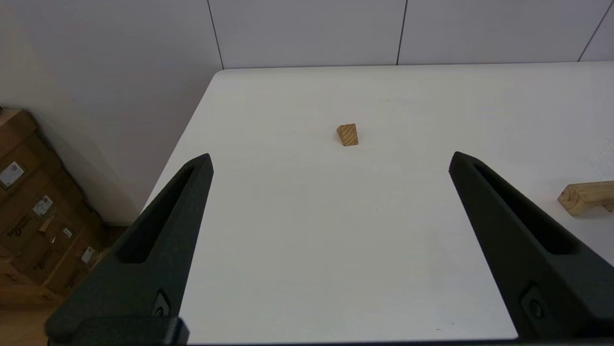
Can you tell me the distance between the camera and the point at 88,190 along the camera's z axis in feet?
3.761

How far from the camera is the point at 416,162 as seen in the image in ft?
1.556

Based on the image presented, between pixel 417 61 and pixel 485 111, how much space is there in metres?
0.217

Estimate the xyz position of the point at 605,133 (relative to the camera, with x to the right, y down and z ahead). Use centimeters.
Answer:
(50.0, -6.7, 51.5)

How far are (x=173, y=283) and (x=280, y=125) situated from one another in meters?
0.490

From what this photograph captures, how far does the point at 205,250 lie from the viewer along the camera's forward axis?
372 millimetres

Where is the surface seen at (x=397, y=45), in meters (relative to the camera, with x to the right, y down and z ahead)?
(0.199, -0.280, 0.692)

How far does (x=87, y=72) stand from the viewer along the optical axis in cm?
77.9

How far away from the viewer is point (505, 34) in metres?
0.665

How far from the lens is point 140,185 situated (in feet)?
3.457

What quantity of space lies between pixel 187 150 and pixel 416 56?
20.83 inches

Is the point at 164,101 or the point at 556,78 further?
the point at 164,101

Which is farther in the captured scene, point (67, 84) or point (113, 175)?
point (113, 175)

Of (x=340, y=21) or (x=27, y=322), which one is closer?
(x=340, y=21)

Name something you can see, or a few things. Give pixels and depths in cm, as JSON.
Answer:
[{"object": "arched block", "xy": [588, 196], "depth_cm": 37.1}]

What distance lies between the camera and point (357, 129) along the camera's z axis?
0.539 meters

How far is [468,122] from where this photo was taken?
0.546 metres

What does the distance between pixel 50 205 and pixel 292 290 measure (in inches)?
41.71
